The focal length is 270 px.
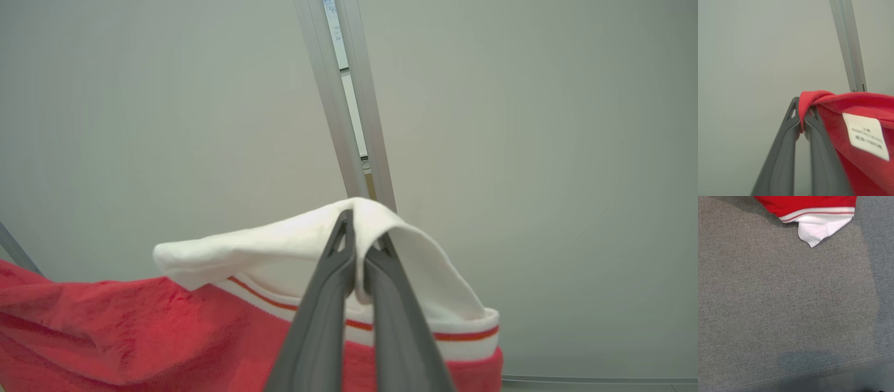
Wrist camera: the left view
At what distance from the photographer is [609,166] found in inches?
15.31

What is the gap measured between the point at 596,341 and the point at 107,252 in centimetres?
111.1

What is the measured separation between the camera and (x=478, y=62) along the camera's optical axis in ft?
1.21

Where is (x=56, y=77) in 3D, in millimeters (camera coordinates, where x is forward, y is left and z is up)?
(489, 573, 231)

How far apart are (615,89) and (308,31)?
17.03 inches

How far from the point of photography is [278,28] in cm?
40.4

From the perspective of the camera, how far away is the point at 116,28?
1.448ft

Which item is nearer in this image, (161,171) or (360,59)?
(360,59)

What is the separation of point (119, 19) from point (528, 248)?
808 millimetres

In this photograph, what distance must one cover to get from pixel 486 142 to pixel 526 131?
56 mm

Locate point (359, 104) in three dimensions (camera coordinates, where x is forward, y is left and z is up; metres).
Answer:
(0.423, -0.015, 0.142)

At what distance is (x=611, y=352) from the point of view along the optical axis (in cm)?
52.0

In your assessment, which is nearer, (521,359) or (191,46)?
(191,46)

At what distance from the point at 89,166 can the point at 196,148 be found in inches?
10.90

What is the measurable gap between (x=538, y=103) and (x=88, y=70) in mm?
768

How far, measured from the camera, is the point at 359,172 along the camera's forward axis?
46.9 centimetres

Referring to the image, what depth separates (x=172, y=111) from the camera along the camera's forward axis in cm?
47.9

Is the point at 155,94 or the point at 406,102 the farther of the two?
the point at 155,94

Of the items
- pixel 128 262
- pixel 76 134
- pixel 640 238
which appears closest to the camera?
pixel 640 238

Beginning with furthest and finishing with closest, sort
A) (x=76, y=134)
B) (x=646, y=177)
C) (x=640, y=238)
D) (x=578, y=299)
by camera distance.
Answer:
(x=76, y=134) → (x=578, y=299) → (x=640, y=238) → (x=646, y=177)

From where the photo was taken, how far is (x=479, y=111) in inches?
15.50

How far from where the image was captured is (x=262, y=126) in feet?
1.52

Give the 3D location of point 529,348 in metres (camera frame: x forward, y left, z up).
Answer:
(0.552, -0.375, -0.320)
